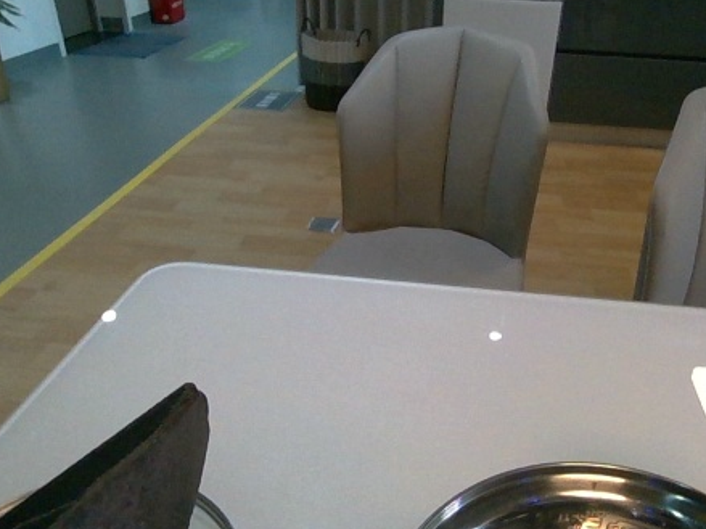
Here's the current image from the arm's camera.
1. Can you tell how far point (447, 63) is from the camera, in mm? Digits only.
1404
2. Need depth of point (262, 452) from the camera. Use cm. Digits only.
57.0
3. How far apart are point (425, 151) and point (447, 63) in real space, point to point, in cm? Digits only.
20.2
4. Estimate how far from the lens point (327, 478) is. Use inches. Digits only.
21.3
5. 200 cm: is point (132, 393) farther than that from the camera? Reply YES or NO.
NO
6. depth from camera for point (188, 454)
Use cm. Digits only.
9.5
